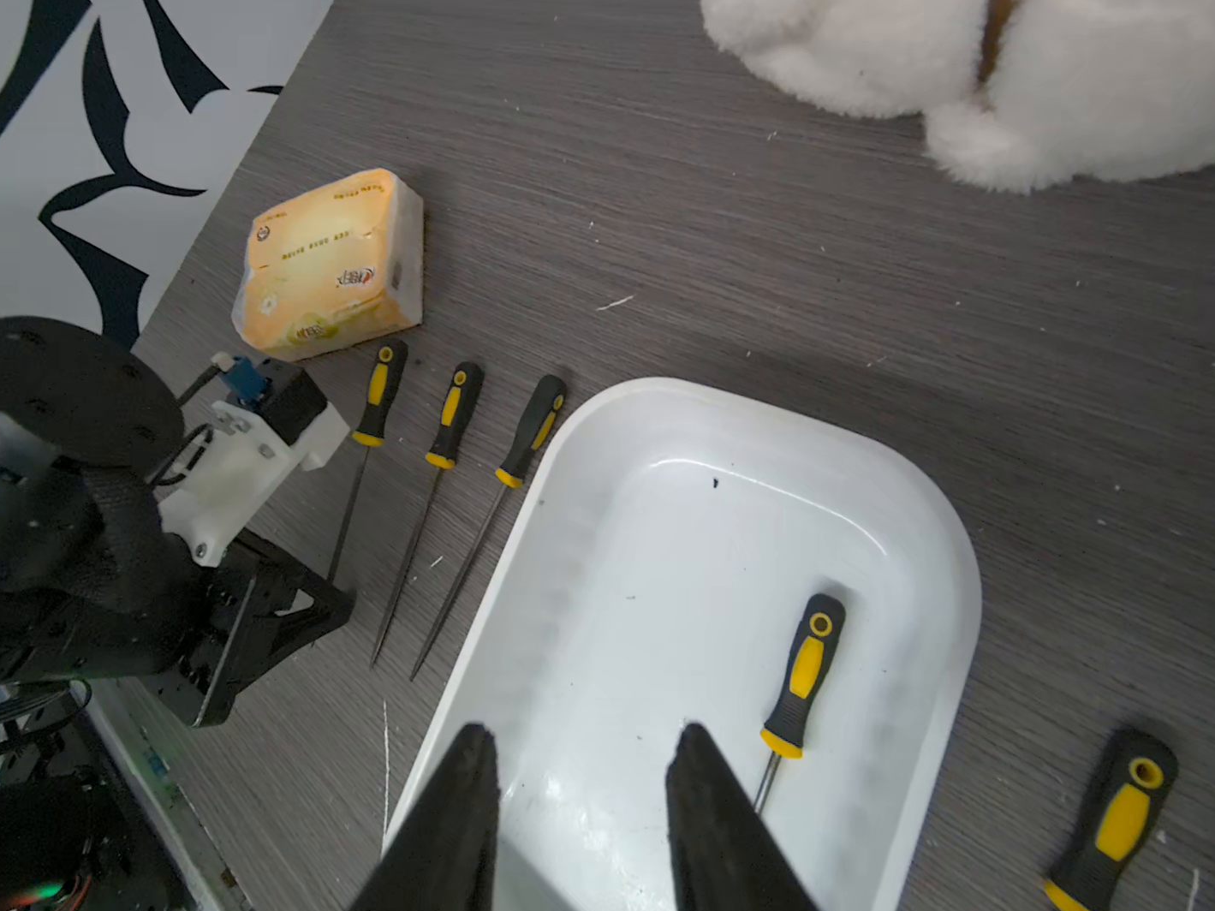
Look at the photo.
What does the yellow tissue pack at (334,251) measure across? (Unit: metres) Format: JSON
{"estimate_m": 0.140}
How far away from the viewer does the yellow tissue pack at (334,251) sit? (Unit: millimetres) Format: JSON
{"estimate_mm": 387}
